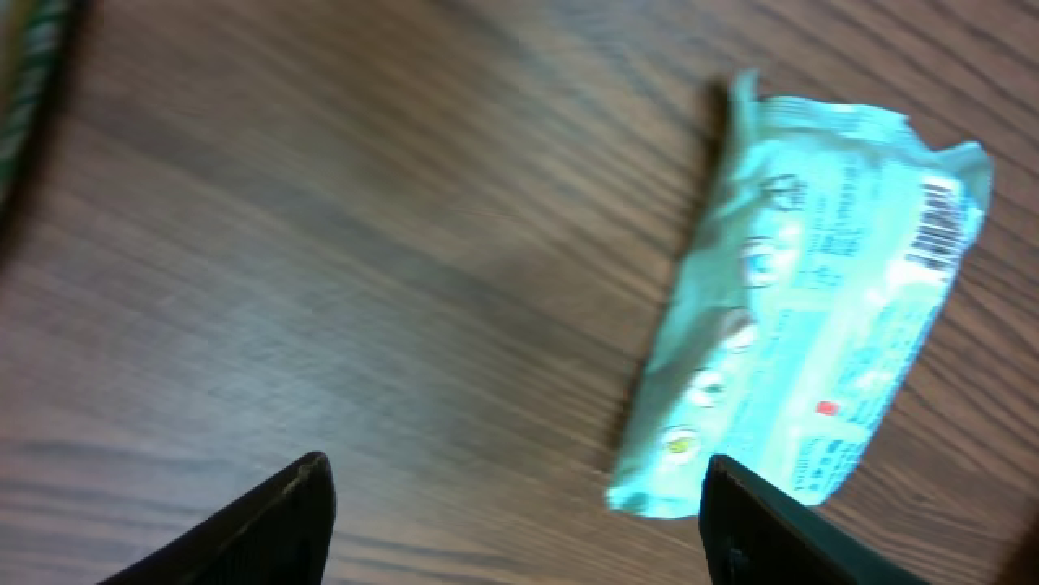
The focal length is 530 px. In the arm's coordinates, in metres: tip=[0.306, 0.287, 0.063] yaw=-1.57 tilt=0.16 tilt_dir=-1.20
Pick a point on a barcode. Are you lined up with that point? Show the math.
Barcode: pixel (935, 246)
Spot straight below the gripper: (482, 325)
Gap right in the image ≈ 0.114 m
Gap up in the image ≈ 0.030 m
Image right, in the arm's axes = (cos(yaw), sin(yaw)) = (cos(-1.57), sin(-1.57)) = (0.001, -1.000)
Image up, in the arm's axes = (-sin(yaw), cos(yaw)) = (1.000, 0.001)
Move = gap right × image right + gap up × image up = 0.114 × (0.001, -1.000) + 0.030 × (1.000, 0.001) = (0.030, -0.114) m
New position = tip + move = (0.306, 0.287) + (0.030, -0.114) = (0.336, 0.173) m
Length of the move = √(0.030² + (-0.114)²) = 0.118 m
Lined up (within 0.02 m)? 0.118 ≥ 0.02, so no
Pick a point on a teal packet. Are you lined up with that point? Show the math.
Teal packet: pixel (841, 221)
Spot straight below the gripper: (482, 325)
Gap right in the image ≈ 0.089 m
Gap up in the image ≈ 0.036 m
Image right, in the arm's axes = (cos(yaw), sin(yaw)) = (cos(-1.57), sin(-1.57)) = (0.001, -1.000)
Image up, in the arm's axes = (-sin(yaw), cos(yaw)) = (1.000, 0.001)
Move = gap right × image right + gap up × image up = 0.089 × (0.001, -1.000) + 0.036 × (1.000, 0.001) = (0.036, -0.089) m
New position = tip + move = (0.306, 0.287) + (0.036, -0.089) = (0.342, 0.198) m
Length of the move = √(0.036² + (-0.089)²) = 0.096 m
Lined up (within 0.02 m)? 0.096 ≥ 0.02, so no
